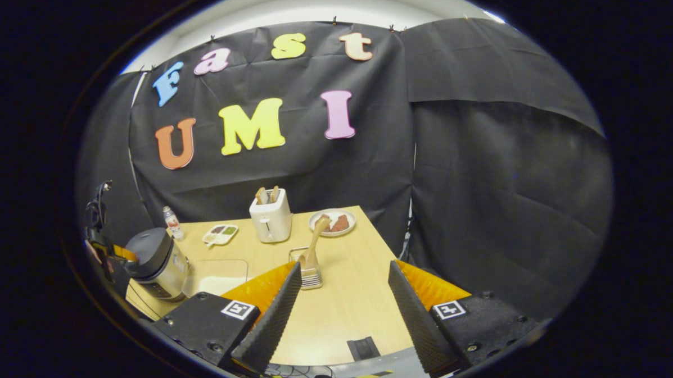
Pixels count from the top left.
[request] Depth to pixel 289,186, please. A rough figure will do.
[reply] That's 96 cm.
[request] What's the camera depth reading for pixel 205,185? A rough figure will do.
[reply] About 83 cm from the camera.
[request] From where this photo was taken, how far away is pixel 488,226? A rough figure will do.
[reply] 59 cm, roughly.
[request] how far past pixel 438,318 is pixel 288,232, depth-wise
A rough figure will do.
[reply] 63 cm behind.
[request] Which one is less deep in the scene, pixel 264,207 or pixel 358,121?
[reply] Pretty sure it's pixel 264,207.
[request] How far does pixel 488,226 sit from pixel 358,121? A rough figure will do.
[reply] I'd say 90 cm.
